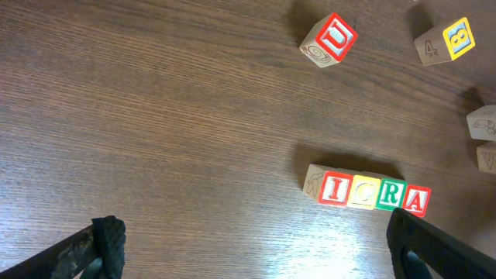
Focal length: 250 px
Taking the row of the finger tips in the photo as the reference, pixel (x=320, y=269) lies below it.
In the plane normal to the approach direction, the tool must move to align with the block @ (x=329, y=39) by 2.7 inches to the right and 2.2 inches up.
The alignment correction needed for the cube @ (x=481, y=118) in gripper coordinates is 10.0 inches to the right and 1.0 inches down.
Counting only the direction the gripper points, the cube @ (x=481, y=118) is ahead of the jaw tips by 7.3 inches.
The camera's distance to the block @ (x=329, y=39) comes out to 8.2 inches.
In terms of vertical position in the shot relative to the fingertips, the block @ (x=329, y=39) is further up.
